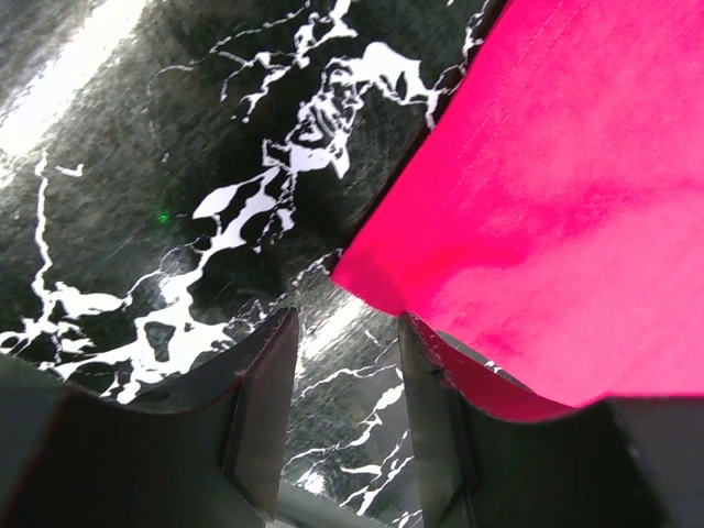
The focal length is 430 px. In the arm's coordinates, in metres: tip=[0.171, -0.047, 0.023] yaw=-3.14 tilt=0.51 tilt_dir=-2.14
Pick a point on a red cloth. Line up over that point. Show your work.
Red cloth: pixel (539, 231)
Going straight down, the gripper lands at: (336, 300)
Offset right in the picture: about 0.084 m
Offset up in the picture: about 0.021 m
Picture right, in the arm's axes = (cos(yaw), sin(yaw)) = (cos(-3.14), sin(-3.14)) = (-1.000, -0.002)
Picture up, in the arm's axes = (-sin(yaw), cos(yaw)) = (0.002, -1.000)
Move = offset right * picture right + offset up * picture up = 0.084 * (-1.000, -0.002) + 0.021 * (0.002, -1.000) = (-0.084, -0.021) m
Goal = tip + move = (0.171, -0.047) + (-0.084, -0.021) = (0.087, -0.068) m
Distance to move = sqrt((-0.084)^2 + (-0.021)^2) = 0.087 m
Already lined up (within 0.02 m)? 0.087 >= 0.02, so no
